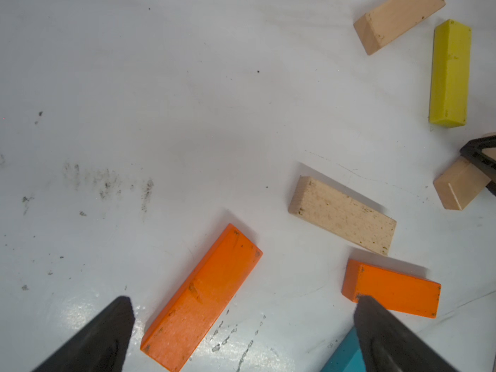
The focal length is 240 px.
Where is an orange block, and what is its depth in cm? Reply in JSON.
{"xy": [176, 332], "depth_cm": 14.7}
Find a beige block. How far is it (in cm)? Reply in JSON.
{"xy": [320, 204], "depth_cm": 17.6}
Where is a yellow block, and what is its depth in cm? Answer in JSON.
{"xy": [449, 62], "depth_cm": 21.4}
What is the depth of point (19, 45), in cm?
14.1
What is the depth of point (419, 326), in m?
0.216
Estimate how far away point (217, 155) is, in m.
0.171
